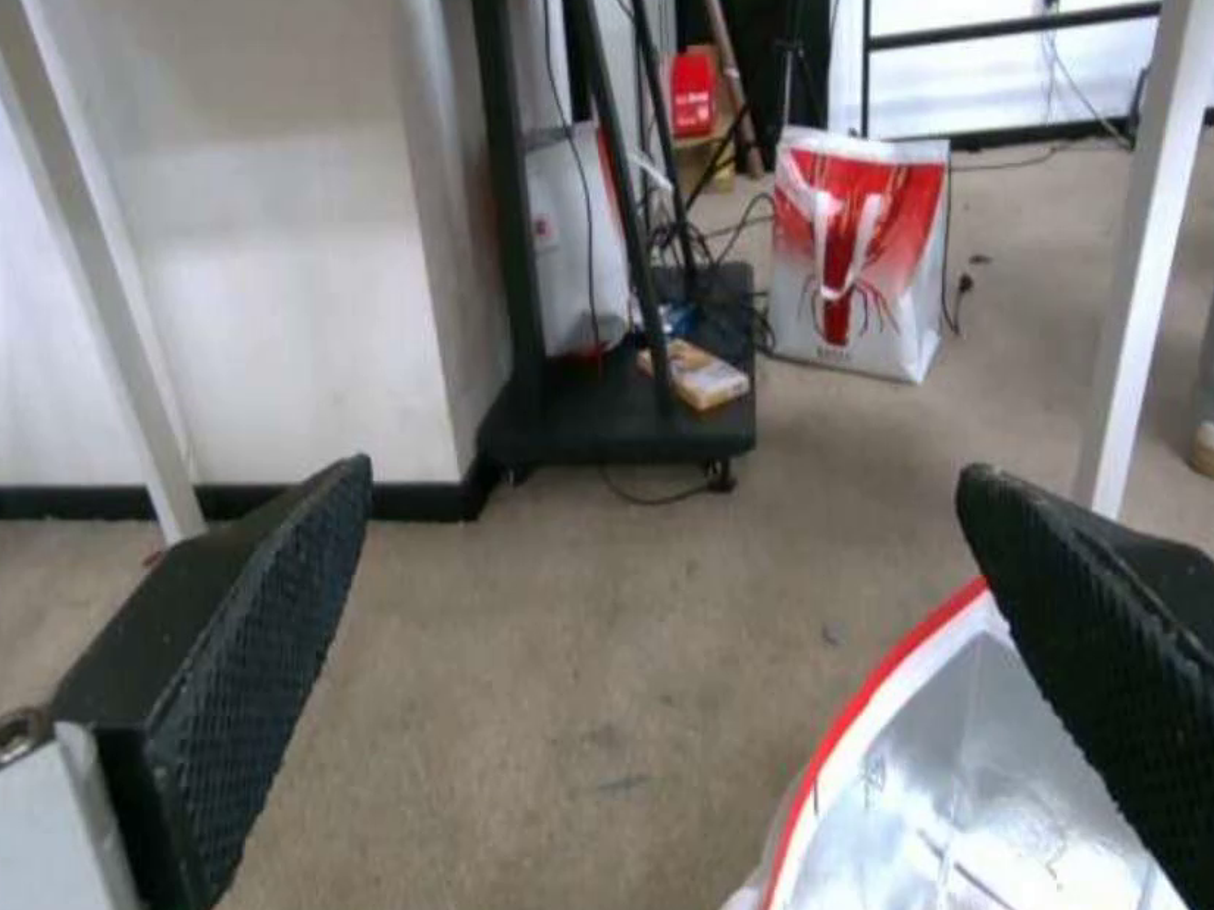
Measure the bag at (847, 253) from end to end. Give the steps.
Real span ≈ 28.8 cm
Edge pixels: (774, 249), (944, 259)
Span in pixels = √((944 − 774)² + (259 − 249)²) = 170 px
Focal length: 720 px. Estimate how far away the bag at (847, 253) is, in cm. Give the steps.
Depth = focal length × real span ÷ span in pixels = 720 × 28.8 ÷ 170 = 122.0 cm
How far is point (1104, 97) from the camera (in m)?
2.527
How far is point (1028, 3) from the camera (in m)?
2.493
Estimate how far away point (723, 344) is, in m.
1.230
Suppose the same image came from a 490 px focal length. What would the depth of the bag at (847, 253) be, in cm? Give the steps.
Depth = focal length × real span ÷ span in pixels = 490 × 28.8 ÷ 170 = 83.0 cm
